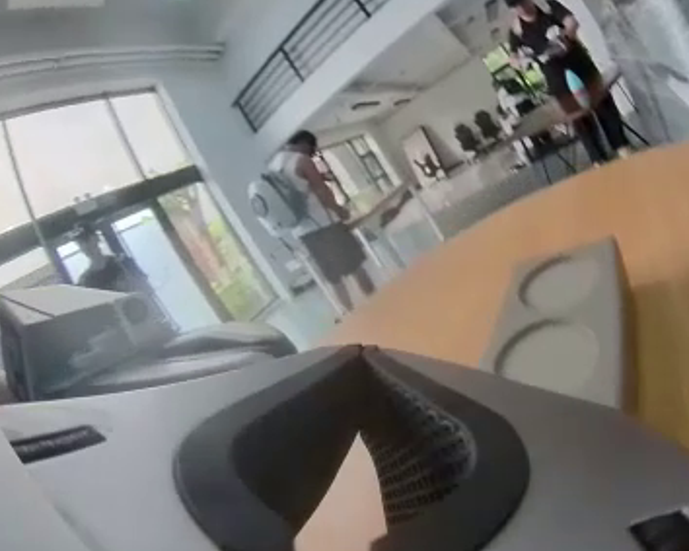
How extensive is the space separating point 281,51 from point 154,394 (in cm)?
585.6

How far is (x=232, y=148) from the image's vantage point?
204.53 inches

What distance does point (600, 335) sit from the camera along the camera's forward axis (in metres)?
0.185

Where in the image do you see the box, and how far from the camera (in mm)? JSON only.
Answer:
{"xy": [573, 316], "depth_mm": 218}

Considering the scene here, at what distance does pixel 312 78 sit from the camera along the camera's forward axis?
431.2 cm

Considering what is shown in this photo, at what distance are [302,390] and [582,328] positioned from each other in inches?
9.20

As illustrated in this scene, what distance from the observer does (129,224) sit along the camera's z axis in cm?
396.9

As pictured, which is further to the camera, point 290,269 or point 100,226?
point 290,269

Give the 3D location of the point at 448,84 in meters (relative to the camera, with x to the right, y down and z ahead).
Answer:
(2.149, -3.829, 4.936)

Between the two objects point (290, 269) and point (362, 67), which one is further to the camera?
point (290, 269)

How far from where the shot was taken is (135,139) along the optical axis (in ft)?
13.556

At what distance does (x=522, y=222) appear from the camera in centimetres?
54.1

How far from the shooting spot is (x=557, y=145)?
3.367 meters

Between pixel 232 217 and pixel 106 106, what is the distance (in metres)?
3.003

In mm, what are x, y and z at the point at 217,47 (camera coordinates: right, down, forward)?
(-2833, -4565, 4724)

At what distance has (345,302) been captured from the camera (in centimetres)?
255.3

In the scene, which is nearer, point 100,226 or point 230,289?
point 100,226

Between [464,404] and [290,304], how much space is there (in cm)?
533.5
